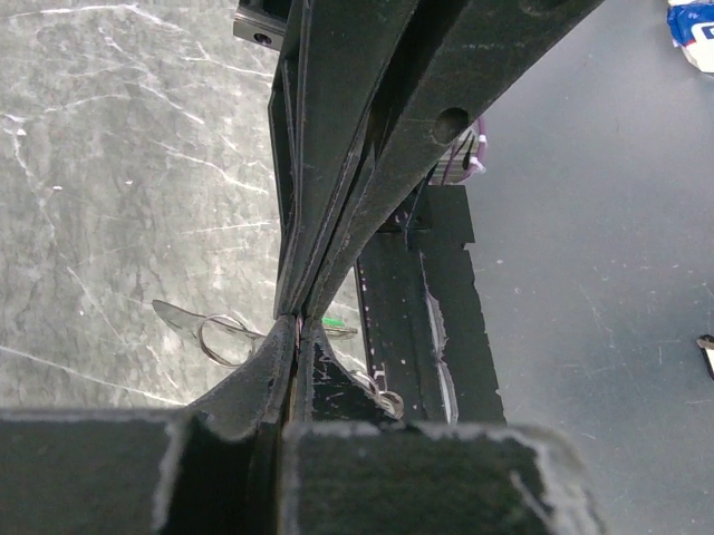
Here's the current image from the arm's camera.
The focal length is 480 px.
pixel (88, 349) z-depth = 400 mm
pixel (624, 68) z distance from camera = 625 mm
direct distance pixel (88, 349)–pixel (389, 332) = 268 mm
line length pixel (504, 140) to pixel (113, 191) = 419 mm
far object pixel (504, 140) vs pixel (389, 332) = pixel (504, 140)
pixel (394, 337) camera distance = 453 mm
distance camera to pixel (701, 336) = 515 mm
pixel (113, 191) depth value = 450 mm
